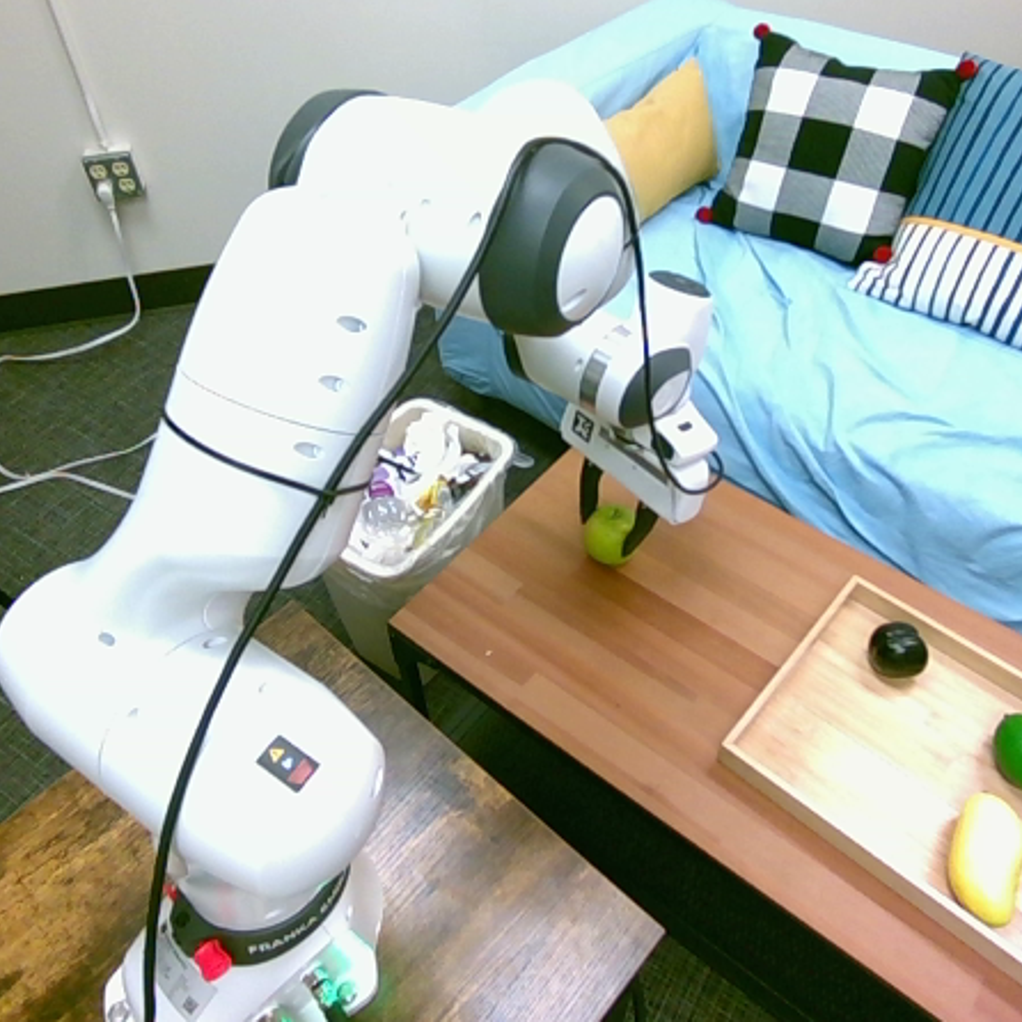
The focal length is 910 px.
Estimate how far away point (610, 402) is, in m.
0.868
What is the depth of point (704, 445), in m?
0.970
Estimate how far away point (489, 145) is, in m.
0.489
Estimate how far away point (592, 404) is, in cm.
88.7
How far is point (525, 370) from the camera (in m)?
0.916
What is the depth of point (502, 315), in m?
0.497
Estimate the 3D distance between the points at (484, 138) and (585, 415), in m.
0.599
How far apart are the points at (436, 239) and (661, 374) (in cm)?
41.0
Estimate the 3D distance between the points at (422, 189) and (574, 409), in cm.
60.9
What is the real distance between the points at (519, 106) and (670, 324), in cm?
35.1
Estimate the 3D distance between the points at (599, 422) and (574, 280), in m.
0.585
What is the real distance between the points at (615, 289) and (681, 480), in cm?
48.9
